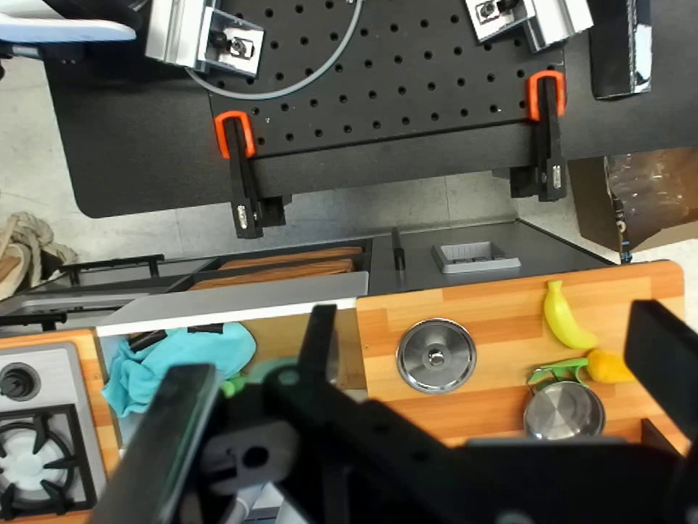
Between pixel (x=630, y=479) and the wooden counter at (x=510, y=321), the greater distance from the camera belongs to the wooden counter at (x=510, y=321).
The Euclidean distance from the wooden counter at (x=510, y=321) to pixel (x=193, y=495) measures 0.56 metres.
The depth of pixel (x=193, y=495) is 0.09 metres.
In this image, the depth of pixel (x=473, y=74) is roughly 0.43 metres.
